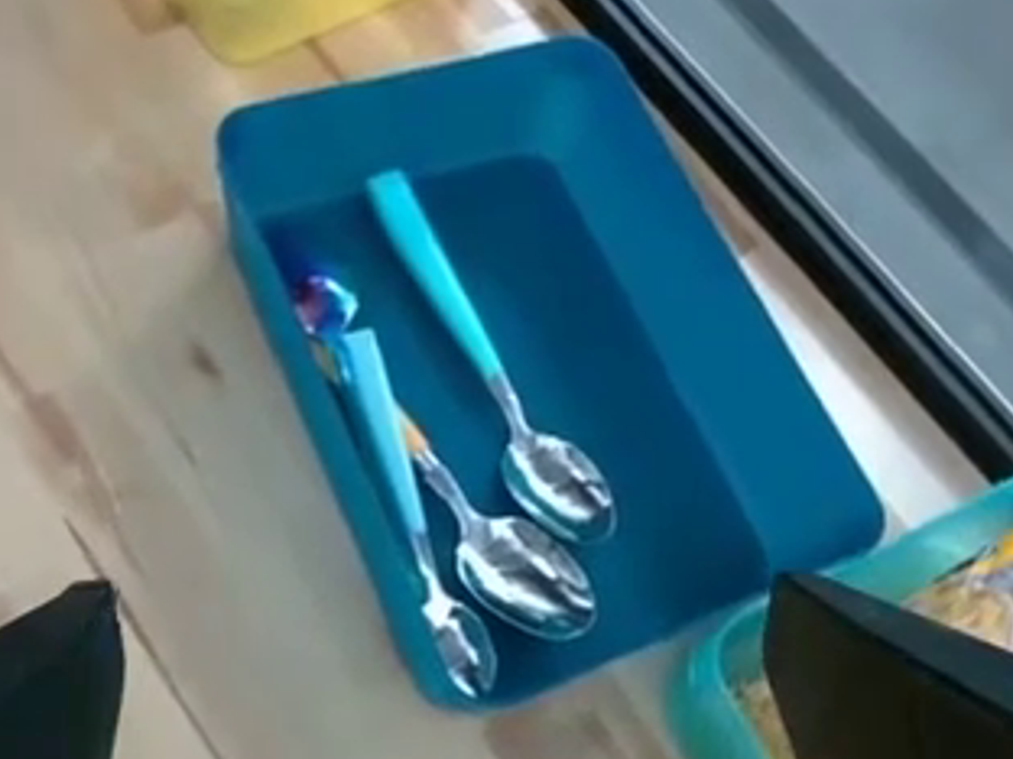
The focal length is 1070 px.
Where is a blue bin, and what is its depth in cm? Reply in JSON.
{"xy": [650, 364], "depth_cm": 48.3}
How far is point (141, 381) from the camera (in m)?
0.44
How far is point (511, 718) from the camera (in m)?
0.41
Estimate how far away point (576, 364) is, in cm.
47.7
